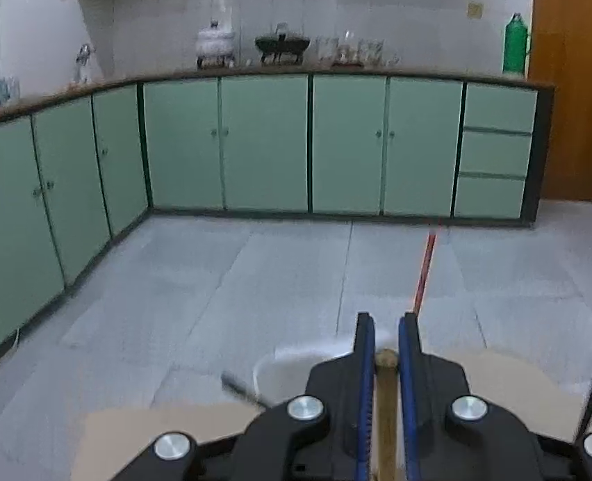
Is it the spot at (213, 206) or the spot at (103, 370) that's farther from the camera?
A) the spot at (213, 206)
B) the spot at (103, 370)
A
Need the closer of the spot at (66, 415) and the spot at (205, 40) to the camera.
A) the spot at (66, 415)
B) the spot at (205, 40)
A
what depth is the spot at (334, 87) at
A) 41 cm
B) 190 cm
C) 19 cm
D) 89 cm
B
Can you tell how far the spot at (128, 174) is from the camera?
A) 209 cm
B) 361 cm
C) 121 cm
A
